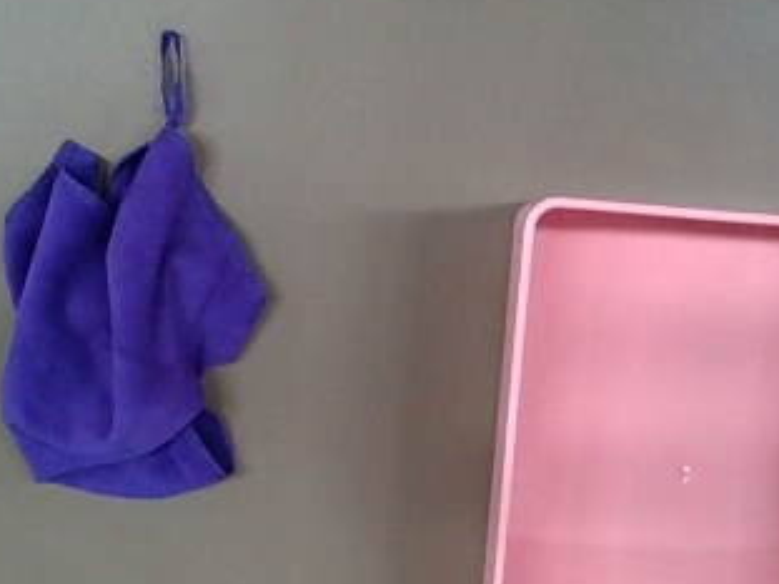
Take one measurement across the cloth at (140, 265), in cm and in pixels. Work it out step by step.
True size ≈ 12.8 cm
Edge pixels: (5, 263), (251, 267)
Apparent size = √((251 - 5)² + (267 - 263)²) = 246 px
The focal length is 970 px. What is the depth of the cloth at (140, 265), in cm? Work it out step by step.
Depth = focal length × true size / apparent size = 970 × 12.8 / 246 = 50.5 cm
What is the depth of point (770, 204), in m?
0.54
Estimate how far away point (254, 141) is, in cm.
51.7
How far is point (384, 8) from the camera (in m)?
0.51
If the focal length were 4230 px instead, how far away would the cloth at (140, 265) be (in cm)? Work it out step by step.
Depth = focal length × true size / apparent size = 4230 × 12.8 / 246 = 220.1 cm
